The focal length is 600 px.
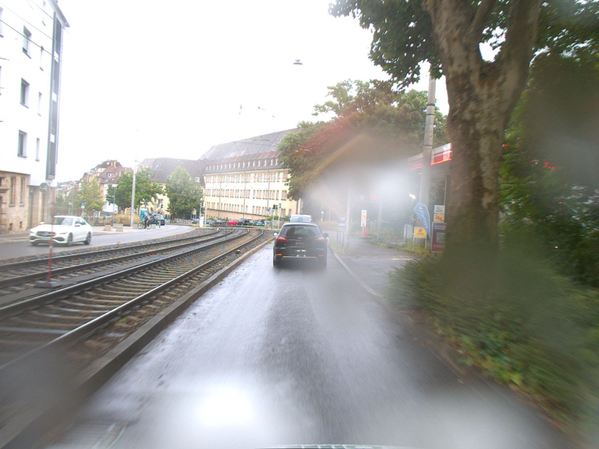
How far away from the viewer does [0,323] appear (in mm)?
8278

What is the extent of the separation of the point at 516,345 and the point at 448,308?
1.42 meters

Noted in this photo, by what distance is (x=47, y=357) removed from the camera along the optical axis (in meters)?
6.41

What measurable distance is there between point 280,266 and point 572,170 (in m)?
9.44

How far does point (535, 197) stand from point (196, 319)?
8969 mm

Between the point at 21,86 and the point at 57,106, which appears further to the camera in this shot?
the point at 57,106

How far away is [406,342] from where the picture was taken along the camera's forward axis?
24.6 feet

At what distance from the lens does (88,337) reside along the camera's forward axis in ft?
24.9

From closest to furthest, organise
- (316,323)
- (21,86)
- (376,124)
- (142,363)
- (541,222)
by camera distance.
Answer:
(142,363), (316,323), (541,222), (21,86), (376,124)

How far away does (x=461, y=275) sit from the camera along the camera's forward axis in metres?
7.78

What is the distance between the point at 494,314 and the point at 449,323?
3.34ft

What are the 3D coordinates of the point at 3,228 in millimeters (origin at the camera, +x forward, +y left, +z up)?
(35706, 17464, -228)

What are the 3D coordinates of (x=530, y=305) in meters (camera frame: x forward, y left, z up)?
(6.20, -2.37, -0.79)

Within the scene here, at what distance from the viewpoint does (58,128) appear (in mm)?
49693

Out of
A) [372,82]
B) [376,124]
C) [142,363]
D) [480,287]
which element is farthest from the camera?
[376,124]

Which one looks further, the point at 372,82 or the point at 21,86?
the point at 21,86

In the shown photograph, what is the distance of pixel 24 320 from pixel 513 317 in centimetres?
670

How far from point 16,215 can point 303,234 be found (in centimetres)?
2640

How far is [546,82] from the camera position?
13636 mm

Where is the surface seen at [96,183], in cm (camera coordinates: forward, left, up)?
(7904, 2649, 507)

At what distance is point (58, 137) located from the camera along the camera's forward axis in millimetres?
49742

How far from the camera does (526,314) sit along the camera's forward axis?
6020 millimetres

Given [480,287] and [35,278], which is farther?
[35,278]
